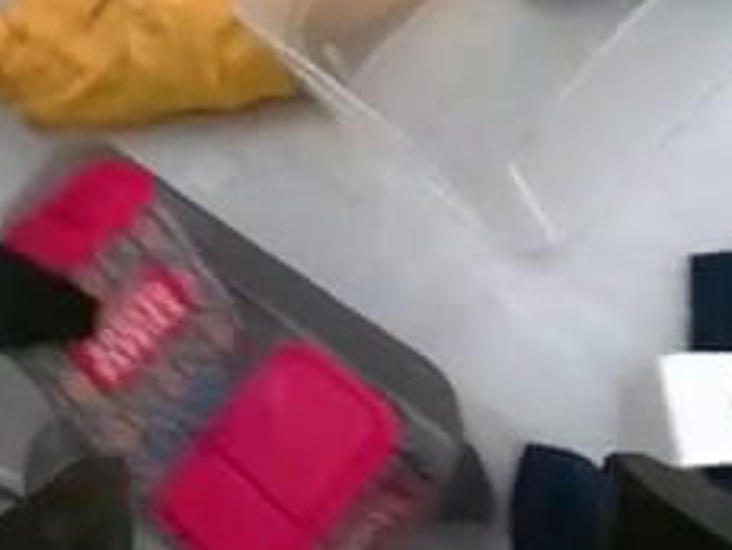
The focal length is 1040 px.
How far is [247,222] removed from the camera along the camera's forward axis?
438 millimetres

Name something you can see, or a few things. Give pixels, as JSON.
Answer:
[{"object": "clear tray", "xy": [640, 46]}]

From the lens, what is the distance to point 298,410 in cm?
29.0

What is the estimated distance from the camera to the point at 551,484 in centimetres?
33.3

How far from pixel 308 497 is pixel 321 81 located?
0.510 feet

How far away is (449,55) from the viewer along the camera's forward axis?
1.433ft

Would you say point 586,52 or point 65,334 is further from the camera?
point 586,52

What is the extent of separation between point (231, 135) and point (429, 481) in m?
0.231

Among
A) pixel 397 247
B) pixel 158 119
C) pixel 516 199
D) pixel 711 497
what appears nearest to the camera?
pixel 711 497

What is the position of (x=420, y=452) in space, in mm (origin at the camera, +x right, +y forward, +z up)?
(14, 281, -48)

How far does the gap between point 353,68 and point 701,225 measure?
159 millimetres

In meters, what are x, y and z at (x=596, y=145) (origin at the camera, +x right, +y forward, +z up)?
(0.074, 0.349, 0.042)

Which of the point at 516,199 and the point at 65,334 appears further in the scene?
the point at 516,199

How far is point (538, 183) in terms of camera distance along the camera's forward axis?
34.0 centimetres

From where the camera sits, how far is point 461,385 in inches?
14.78

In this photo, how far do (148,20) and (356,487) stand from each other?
0.865 feet

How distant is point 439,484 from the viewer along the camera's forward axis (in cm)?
27.9

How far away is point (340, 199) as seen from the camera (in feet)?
1.398
